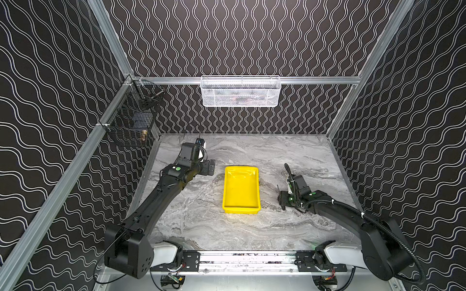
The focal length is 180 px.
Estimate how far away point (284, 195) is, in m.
0.815
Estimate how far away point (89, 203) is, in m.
0.688
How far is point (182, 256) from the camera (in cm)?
69.6
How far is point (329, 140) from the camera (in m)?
1.249
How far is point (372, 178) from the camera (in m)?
0.867
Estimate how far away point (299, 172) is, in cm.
104.8
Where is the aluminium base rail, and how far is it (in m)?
(273, 261), 0.773 m
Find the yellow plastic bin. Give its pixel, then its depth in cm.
(241, 194), 95.7 cm
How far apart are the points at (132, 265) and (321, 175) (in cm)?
97.4
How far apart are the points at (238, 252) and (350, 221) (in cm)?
48.7
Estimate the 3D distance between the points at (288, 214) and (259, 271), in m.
0.285
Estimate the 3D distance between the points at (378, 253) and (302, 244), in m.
0.428
